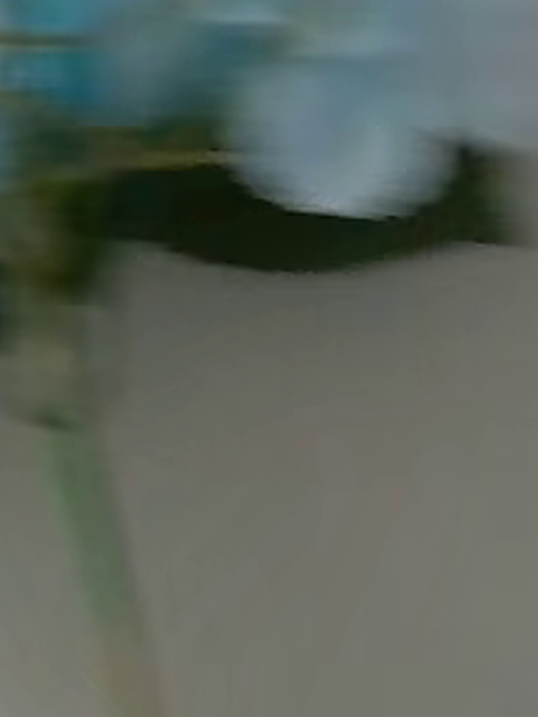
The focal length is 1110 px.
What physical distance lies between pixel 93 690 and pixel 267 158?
122 millimetres

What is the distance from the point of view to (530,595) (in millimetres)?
215

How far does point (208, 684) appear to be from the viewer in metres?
0.220

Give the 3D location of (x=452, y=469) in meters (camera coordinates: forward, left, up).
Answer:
(0.220, -0.036, -0.022)

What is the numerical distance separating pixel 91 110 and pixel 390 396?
89 mm

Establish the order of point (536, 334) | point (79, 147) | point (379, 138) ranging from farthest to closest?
point (536, 334) > point (79, 147) > point (379, 138)

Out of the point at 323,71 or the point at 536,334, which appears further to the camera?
the point at 536,334

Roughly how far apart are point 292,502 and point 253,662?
0.105 feet

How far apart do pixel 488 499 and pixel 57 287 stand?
9.3 cm

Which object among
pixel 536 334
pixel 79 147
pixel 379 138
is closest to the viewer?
pixel 379 138

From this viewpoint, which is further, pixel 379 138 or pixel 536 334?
pixel 536 334

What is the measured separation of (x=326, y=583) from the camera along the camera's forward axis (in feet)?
0.721

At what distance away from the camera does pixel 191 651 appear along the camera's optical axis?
221 mm

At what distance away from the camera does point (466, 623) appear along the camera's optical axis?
0.216 metres

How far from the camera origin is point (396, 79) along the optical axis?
0.150 meters

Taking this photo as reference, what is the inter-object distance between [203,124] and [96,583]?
0.102 meters

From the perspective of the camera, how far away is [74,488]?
228 millimetres

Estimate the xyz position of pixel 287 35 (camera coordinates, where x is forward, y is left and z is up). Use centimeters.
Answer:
(15.1, -0.3, 4.5)

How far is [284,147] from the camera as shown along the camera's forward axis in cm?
14.8

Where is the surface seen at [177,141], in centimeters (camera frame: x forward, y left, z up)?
(17.1, 1.4, 3.4)

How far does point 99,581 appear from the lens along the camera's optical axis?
0.224 m

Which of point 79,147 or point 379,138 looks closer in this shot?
point 379,138
